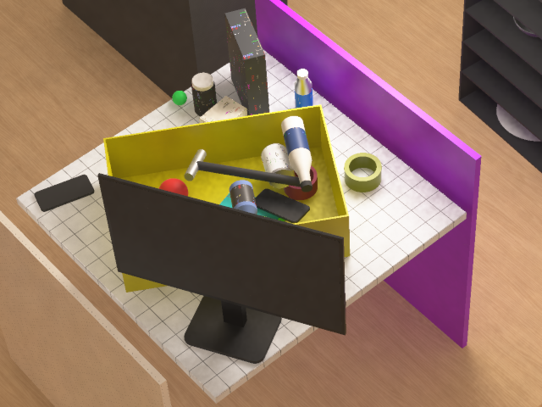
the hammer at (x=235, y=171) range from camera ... 4.23 meters.
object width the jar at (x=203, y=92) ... 0.06 meters.
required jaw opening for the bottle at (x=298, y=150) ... 0.06 meters.
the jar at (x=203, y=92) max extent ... 0.11 meters.
